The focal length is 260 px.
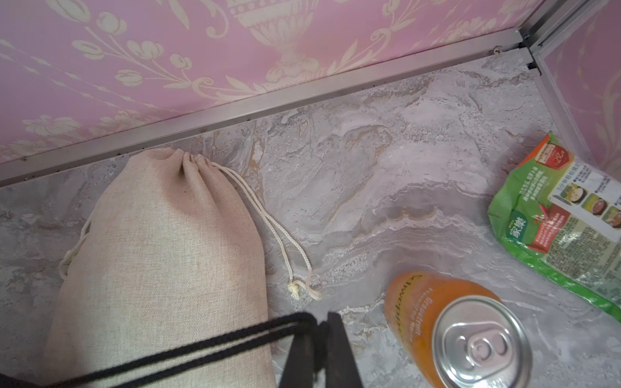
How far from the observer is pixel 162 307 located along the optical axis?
0.21 meters

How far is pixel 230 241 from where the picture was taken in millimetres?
223

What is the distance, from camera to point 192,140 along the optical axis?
1.003 ft

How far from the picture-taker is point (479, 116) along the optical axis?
0.29 meters

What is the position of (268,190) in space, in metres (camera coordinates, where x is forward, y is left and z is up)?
(0.288, 0.047, 0.004)

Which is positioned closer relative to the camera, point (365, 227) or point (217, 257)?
point (217, 257)

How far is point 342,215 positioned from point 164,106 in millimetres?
243

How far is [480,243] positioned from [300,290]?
19.0 centimetres

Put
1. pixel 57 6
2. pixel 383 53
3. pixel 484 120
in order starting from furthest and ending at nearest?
pixel 383 53 > pixel 484 120 > pixel 57 6

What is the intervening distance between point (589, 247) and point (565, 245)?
1.7cm

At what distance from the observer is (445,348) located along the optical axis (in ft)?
0.48

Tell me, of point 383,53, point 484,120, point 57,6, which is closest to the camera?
point 57,6

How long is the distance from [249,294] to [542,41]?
0.45 m

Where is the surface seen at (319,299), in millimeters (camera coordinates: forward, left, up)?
(262, -9, -98)

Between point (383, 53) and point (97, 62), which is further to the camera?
point (383, 53)

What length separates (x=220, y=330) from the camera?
204mm

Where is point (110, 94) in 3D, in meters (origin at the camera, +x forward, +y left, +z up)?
(0.268, 0.208, 0.097)

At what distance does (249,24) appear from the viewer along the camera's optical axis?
230 millimetres

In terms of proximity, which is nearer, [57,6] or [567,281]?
[57,6]

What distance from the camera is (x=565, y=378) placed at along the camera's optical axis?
0.777 feet

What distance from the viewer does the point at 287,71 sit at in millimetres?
301

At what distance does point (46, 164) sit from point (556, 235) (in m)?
0.57

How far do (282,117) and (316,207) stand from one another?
4.29 inches
